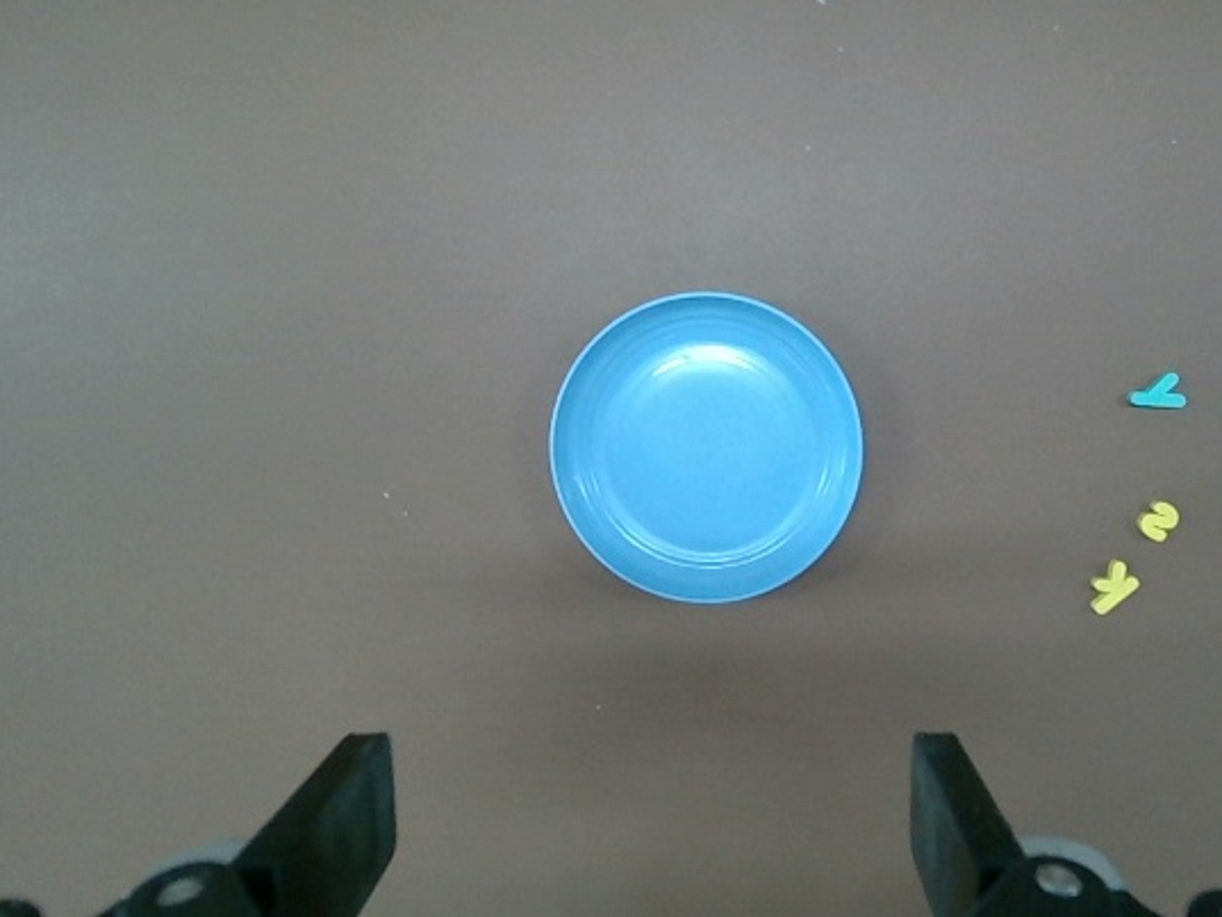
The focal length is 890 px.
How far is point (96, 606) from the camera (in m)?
0.604
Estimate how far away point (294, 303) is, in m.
0.584
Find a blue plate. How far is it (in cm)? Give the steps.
Position in the image: (706, 449)
Edge pixels: (549, 448), (863, 448)
Size in pixels = 863 − 549 = 314 px
Actual size ≈ 19.8 cm
Depth = focal length × actual size ÷ size in pixels = 890 × 19.8 ÷ 314 = 56.1 cm
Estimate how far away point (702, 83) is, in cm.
56.4
